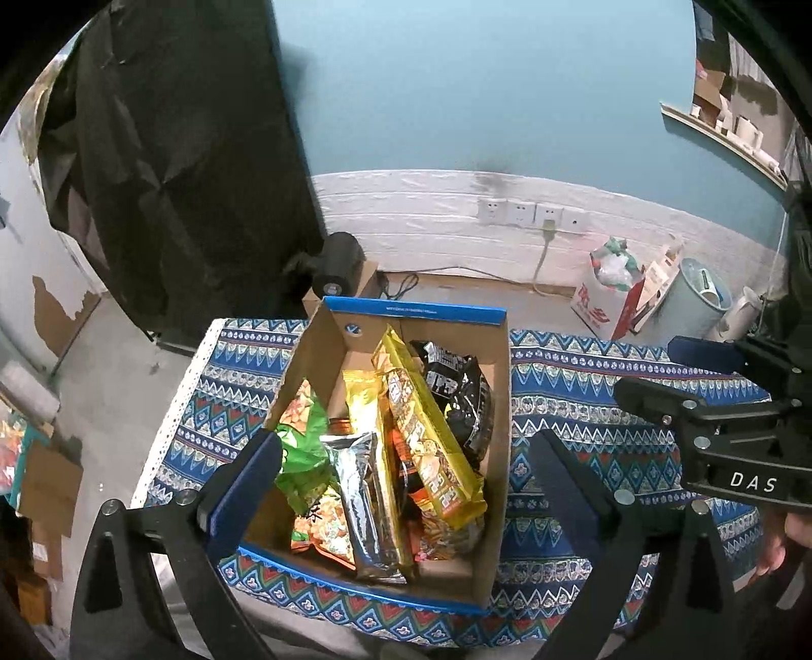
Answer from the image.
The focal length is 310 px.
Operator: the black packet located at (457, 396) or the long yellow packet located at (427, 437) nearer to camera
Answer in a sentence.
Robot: Measured from the camera, the closer of the black packet located at (457, 396) and the long yellow packet located at (427, 437) is the long yellow packet.
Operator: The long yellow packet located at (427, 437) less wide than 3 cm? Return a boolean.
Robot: false
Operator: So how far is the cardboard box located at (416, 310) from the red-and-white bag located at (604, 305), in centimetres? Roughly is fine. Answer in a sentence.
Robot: Between the cardboard box located at (416, 310) and the red-and-white bag located at (604, 305), the distance is 66 cm.
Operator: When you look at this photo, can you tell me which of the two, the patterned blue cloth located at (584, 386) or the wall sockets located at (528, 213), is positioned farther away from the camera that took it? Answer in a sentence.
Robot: Comparing how far the patterned blue cloth located at (584, 386) and the wall sockets located at (528, 213) are from the camera, the farther is the wall sockets.
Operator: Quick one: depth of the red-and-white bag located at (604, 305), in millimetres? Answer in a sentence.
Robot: Looking through the camera, the red-and-white bag located at (604, 305) is about 732 mm away.
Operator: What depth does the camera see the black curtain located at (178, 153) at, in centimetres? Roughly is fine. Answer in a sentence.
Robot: The black curtain located at (178, 153) has a depth from the camera of 37 cm.
